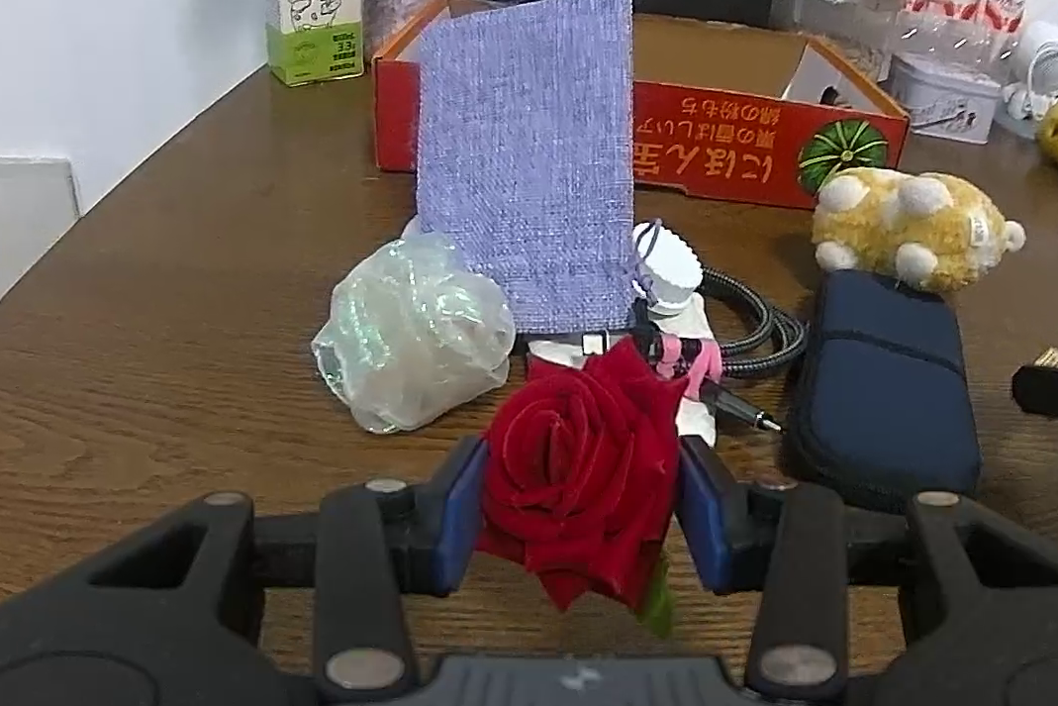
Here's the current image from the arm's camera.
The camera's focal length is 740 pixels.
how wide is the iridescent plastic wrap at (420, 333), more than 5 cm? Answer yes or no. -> Yes
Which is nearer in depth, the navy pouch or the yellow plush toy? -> navy pouch
